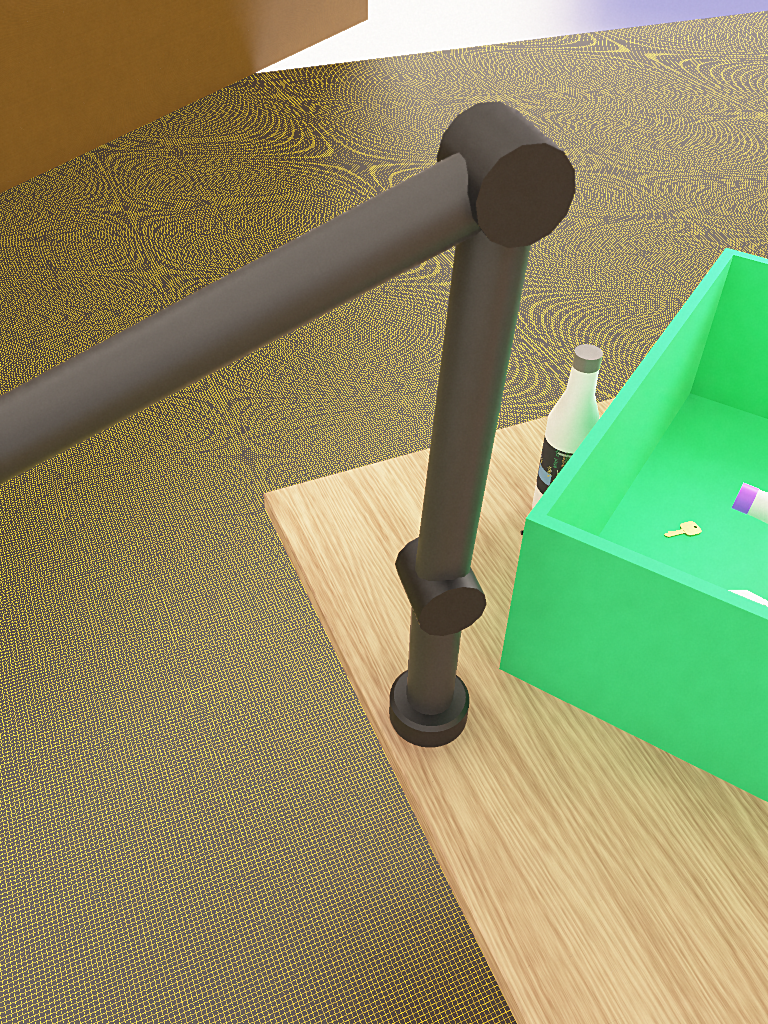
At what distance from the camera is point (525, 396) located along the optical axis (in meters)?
2.70

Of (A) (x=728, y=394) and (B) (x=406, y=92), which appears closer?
(A) (x=728, y=394)

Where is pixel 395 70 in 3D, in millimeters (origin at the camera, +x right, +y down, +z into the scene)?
(64, -2449, 4881)

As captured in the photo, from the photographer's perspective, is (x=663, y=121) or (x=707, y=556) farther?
(x=663, y=121)

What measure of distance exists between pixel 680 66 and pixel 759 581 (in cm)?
494.0

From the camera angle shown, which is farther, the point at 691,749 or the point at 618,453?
the point at 618,453

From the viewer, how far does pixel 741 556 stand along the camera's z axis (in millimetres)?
1040

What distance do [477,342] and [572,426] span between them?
448 mm

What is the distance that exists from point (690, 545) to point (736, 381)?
30.9cm

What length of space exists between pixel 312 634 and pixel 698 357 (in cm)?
112.2

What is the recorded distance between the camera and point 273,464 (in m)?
2.45

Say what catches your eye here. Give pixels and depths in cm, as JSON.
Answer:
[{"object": "key", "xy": [686, 530], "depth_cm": 106.6}]

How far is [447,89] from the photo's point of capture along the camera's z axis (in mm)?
4672

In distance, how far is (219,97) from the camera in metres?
4.53

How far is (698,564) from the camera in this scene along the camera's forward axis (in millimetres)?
1030

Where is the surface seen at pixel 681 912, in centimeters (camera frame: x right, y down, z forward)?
(25.1, 33.8, 74.3)

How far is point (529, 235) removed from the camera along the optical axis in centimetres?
50.1

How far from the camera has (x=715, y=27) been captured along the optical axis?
5.58 m
